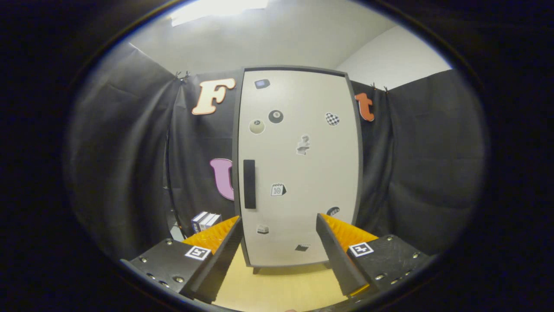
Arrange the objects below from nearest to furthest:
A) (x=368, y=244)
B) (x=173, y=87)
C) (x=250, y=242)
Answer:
(x=368, y=244) → (x=250, y=242) → (x=173, y=87)

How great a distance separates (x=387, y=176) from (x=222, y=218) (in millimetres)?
1188

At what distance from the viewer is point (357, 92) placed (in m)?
0.87

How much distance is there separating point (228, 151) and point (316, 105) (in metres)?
0.58

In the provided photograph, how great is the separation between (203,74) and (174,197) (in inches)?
40.51

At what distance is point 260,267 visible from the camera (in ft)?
1.25

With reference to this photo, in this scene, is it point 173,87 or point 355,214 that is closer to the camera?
point 355,214

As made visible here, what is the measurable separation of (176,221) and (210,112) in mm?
884

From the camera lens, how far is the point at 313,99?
1.234 feet

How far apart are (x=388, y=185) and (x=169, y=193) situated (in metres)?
1.59

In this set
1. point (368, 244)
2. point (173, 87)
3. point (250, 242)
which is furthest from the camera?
point (173, 87)

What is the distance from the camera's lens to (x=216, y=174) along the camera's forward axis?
77.0 cm

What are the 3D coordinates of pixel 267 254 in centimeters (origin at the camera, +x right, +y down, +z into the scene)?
(-4.4, 36.2, 38.6)

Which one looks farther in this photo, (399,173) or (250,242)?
(399,173)

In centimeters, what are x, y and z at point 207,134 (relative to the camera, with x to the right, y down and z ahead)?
(-44.5, -18.6, 77.1)

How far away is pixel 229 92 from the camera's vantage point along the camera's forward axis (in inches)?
30.42

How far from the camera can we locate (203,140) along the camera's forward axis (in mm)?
770

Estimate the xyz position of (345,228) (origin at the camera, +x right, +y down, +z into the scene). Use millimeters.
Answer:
(59, 69, 106)

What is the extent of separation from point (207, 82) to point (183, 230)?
1.22 metres

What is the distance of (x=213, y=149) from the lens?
30.55 inches

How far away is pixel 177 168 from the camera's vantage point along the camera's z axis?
74.0 cm

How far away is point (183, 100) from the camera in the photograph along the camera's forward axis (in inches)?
29.27

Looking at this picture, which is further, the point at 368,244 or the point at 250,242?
the point at 250,242
